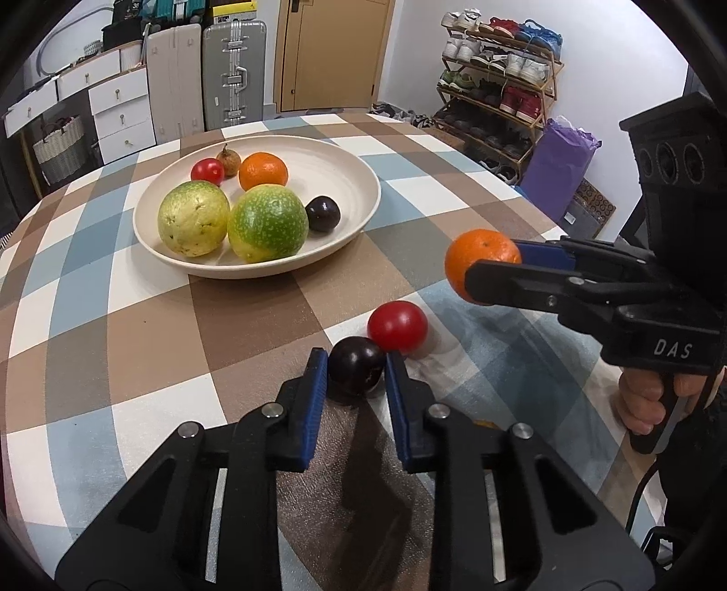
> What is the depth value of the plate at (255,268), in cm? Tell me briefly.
Roughly 13.8 cm from the viewpoint.
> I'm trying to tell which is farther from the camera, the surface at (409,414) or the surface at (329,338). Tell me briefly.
It's the surface at (329,338).
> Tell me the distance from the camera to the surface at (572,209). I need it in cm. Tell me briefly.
Roughly 106.6 cm.
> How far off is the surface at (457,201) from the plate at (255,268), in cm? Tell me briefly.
Best guess: 22.1 cm.
